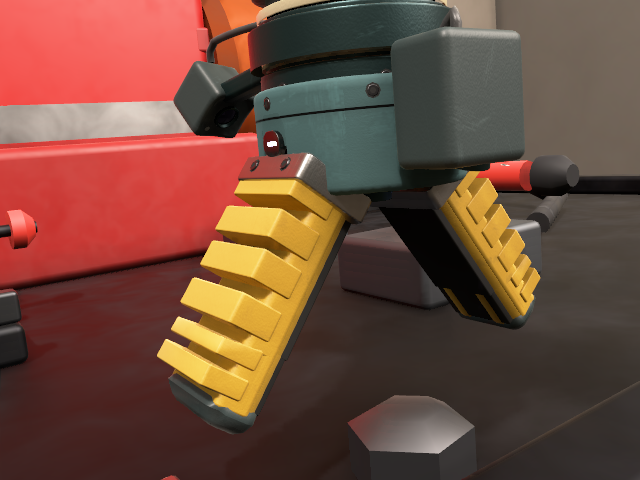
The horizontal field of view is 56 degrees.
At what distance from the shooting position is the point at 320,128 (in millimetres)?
175

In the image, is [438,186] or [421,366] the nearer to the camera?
[438,186]

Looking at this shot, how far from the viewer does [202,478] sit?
0.221 m

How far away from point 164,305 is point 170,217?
21.2cm

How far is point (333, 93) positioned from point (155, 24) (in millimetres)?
595

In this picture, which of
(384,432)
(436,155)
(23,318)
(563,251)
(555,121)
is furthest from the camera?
(555,121)

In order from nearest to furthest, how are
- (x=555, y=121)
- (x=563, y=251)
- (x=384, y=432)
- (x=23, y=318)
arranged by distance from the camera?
(x=384, y=432) < (x=23, y=318) < (x=563, y=251) < (x=555, y=121)

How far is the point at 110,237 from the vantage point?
2.119 ft

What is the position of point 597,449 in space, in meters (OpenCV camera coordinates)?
(0.074, 0.056, 0.161)

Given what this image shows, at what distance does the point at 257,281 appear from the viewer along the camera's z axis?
0.554 ft

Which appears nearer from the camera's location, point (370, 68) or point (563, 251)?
point (370, 68)

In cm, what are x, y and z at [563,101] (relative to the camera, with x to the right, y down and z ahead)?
(80.7, -45.9, 200.7)

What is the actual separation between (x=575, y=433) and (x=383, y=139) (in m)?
0.099

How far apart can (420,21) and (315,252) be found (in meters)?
0.073

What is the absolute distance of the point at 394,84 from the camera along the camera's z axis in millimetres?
167

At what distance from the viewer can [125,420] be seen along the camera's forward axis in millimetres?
277

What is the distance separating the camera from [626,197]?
0.922 meters

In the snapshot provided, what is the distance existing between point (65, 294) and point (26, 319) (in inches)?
3.31

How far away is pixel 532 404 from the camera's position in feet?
0.845

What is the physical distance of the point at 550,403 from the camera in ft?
0.843

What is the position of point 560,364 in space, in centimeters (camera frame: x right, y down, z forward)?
(11.8, 6.1, 29.8)

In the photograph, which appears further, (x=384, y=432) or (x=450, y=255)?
(x=450, y=255)

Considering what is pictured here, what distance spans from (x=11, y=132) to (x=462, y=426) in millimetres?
579
